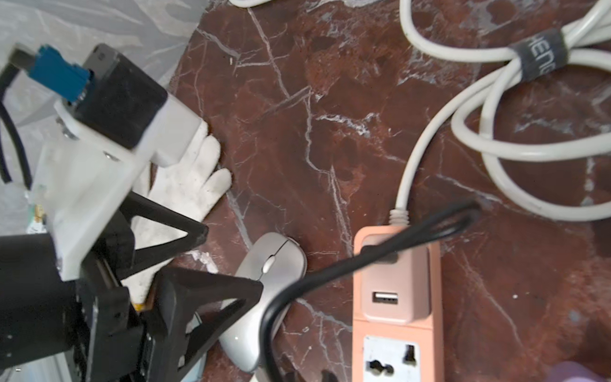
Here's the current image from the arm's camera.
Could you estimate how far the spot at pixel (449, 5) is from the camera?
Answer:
9.6 inches
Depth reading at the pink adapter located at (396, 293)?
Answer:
7.3 inches
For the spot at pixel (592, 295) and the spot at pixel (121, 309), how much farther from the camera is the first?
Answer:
1.1 inches
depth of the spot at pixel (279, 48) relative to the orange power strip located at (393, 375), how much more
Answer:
5.9 inches
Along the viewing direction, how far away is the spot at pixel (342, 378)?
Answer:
8.8 inches
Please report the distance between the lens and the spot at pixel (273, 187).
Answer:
11.7 inches
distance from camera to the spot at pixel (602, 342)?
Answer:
6.2 inches
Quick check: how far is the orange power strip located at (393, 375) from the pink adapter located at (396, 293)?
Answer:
1.7 inches
